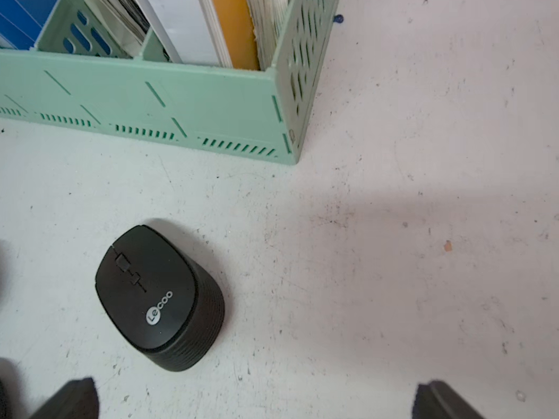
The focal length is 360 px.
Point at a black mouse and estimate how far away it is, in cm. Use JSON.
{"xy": [160, 296], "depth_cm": 21.3}
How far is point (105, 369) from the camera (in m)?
0.237
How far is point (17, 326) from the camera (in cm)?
26.3
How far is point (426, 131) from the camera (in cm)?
24.3
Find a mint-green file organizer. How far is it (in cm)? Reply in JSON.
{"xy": [238, 112], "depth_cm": 21.5}
